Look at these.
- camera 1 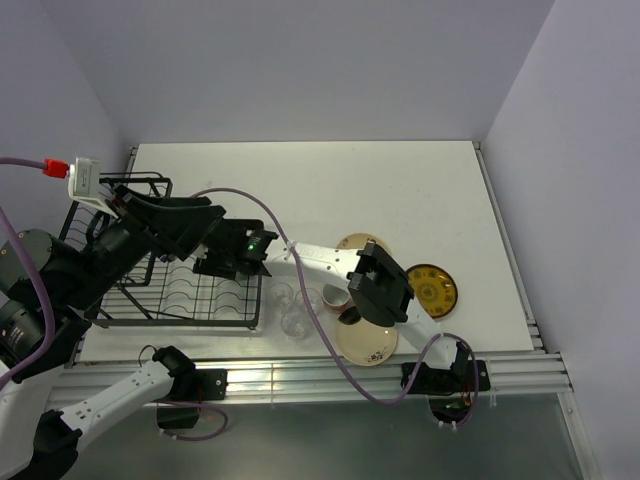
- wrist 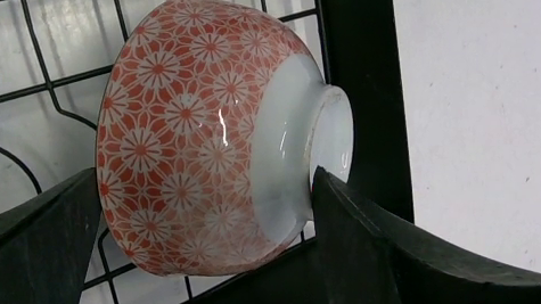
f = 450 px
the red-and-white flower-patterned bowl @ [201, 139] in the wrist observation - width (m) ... 0.082
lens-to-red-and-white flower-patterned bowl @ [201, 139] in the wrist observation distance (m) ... 0.130
